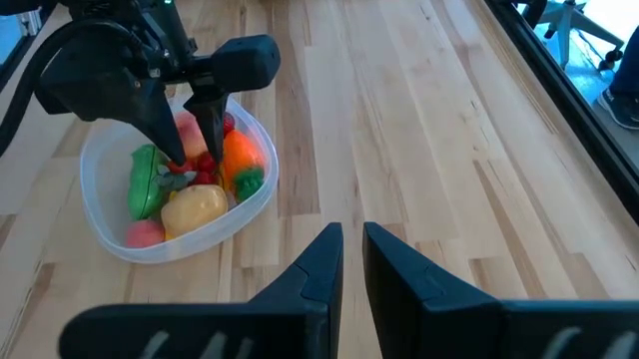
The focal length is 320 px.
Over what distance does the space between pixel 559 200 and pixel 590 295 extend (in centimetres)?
9.9

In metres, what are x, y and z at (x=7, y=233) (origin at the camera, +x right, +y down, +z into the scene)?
(-0.310, 0.052, 0.315)

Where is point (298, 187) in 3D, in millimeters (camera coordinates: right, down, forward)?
(-27, 7, 348)

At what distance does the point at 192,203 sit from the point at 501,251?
0.961 feet

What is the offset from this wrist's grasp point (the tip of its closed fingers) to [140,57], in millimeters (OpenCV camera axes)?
(-126, -97, 94)

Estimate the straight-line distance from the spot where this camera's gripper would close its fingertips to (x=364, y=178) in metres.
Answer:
0.249

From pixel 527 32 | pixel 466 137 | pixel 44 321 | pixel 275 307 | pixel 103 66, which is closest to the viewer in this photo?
pixel 275 307

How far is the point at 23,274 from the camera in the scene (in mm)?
293

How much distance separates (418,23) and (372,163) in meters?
0.302

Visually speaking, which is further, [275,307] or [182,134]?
[182,134]

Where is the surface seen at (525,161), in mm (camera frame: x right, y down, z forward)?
(234, -23, 371)

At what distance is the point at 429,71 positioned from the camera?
1.506 feet

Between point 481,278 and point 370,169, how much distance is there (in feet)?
0.505

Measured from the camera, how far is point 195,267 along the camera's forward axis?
0.299m

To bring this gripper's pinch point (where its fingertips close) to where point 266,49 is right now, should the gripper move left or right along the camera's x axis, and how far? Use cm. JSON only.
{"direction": "left", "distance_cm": 5.1}

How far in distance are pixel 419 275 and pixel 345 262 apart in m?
0.241

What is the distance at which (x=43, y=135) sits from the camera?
1.264 ft

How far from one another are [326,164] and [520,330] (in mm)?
333

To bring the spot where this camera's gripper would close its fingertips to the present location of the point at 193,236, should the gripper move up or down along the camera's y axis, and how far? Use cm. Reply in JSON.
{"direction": "down", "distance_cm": 2.8}

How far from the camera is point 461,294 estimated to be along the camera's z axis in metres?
0.061

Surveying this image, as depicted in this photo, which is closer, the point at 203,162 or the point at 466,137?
the point at 203,162

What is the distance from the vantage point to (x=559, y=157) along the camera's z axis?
0.375 metres

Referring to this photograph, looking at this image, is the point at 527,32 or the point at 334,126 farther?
the point at 527,32

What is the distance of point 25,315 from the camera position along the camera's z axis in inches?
10.81

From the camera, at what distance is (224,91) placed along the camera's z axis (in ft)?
0.803

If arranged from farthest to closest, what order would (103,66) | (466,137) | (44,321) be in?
1. (466,137)
2. (44,321)
3. (103,66)

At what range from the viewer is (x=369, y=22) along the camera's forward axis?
52.3 cm
